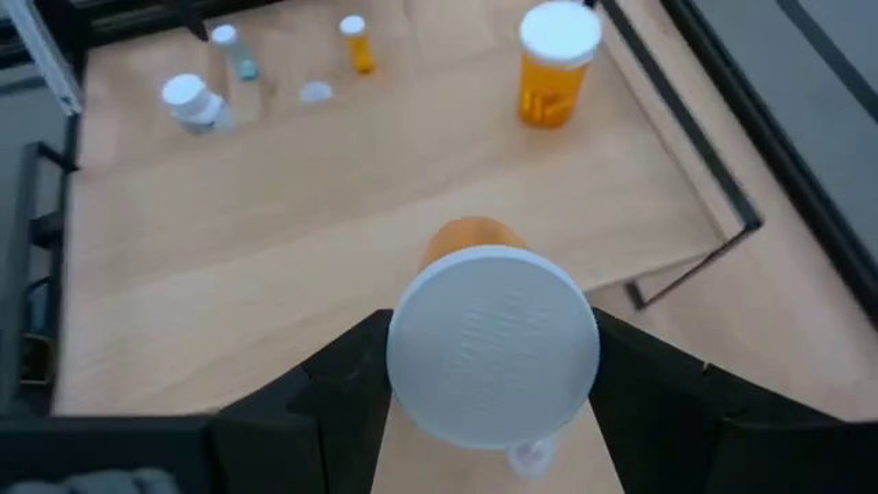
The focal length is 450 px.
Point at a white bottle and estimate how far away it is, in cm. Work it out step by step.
Location: (199, 109)
Edges: (181, 123), (212, 92)
Size in pixels = √((212 − 181)² + (123 − 92)²) = 44 px
Actual size ≈ 4.4 cm
Distance from the camera = focal length × actual size / size in pixels = 450 × 4.4 / 44 = 45.0 cm
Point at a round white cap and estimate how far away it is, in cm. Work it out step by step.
Location: (495, 343)
Edges: (493, 246), (493, 448)
Size in pixels = 448 − 246 = 202 px
Actual size ≈ 4.0 cm
Distance from the camera = focal length × actual size / size in pixels = 450 × 4.0 / 202 = 8.9 cm
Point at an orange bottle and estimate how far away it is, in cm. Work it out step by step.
Location: (559, 32)
Edges: (521, 63), (587, 63)
Size in pixels = 587 − 521 = 66 px
Actual size ≈ 3.7 cm
Distance from the camera = focal length × actual size / size in pixels = 450 × 3.7 / 66 = 25.2 cm
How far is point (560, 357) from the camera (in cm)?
8.6
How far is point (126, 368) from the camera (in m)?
0.256
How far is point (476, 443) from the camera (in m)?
0.088
